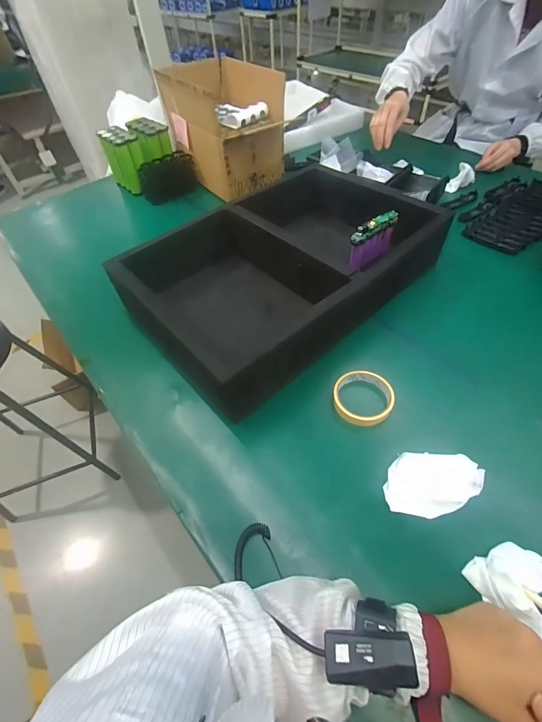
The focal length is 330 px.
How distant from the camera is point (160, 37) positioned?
87.2 cm

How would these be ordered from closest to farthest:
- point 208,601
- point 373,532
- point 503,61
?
point 208,601
point 373,532
point 503,61

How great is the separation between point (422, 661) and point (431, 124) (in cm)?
145.0

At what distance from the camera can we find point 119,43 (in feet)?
6.297

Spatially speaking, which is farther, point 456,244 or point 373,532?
point 456,244

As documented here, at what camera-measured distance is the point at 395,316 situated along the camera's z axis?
2.033 feet

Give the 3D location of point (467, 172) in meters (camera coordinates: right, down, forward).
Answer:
(0.504, -0.484, 0.847)

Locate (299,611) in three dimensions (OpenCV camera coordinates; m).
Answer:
(0.026, 0.233, 0.307)

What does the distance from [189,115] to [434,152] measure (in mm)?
794

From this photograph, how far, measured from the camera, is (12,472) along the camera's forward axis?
1.182m

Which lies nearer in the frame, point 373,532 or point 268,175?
point 373,532

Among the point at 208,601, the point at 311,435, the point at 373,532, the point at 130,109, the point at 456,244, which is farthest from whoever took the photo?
the point at 130,109

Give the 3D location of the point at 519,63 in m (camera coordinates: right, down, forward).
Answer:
(0.659, -0.789, 0.875)

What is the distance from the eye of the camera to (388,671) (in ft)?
0.834

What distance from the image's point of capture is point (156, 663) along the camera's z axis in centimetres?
22.1

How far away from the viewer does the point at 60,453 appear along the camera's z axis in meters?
1.287

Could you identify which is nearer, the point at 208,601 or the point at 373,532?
the point at 208,601

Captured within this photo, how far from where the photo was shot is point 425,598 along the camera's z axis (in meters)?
0.356

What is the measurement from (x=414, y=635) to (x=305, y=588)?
103mm

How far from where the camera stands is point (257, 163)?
2.883ft

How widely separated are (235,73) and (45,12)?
170.6 centimetres

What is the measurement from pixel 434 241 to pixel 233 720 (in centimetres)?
69.5

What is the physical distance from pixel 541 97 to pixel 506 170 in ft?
0.742
